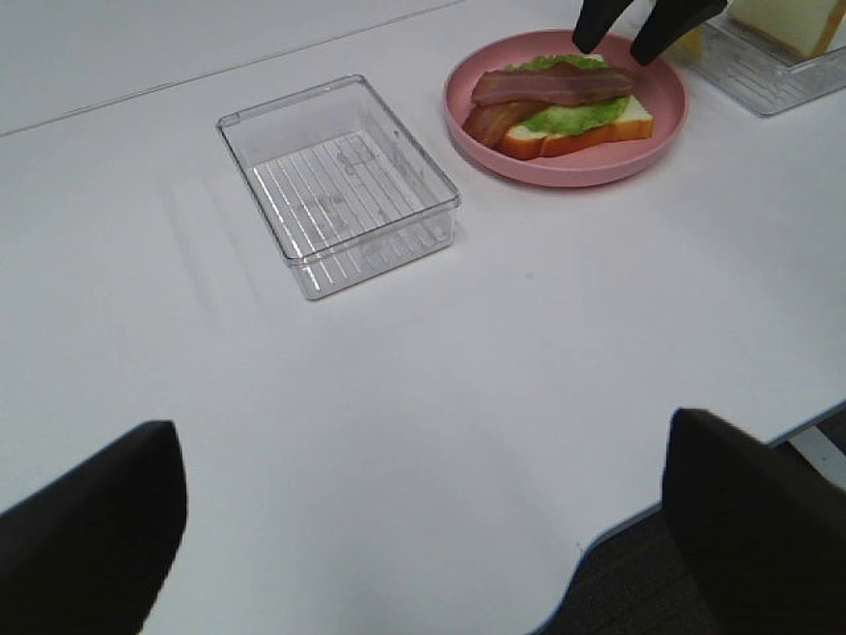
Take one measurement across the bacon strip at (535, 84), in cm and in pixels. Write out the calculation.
Physical size ~ 13.3 cm
Edges: (476, 84), (632, 84)
Size in pixels = 632 - 476 = 156 px
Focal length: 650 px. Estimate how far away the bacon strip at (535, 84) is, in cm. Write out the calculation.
Depth = focal length * physical size / size in pixels = 650 * 13.3 / 156 = 55.4 cm
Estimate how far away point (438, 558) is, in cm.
34.8
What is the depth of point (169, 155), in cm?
59.0
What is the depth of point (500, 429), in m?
0.40
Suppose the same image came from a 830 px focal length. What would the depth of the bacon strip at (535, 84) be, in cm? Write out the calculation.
Depth = focal length * physical size / size in pixels = 830 * 13.3 / 156 = 70.8 cm
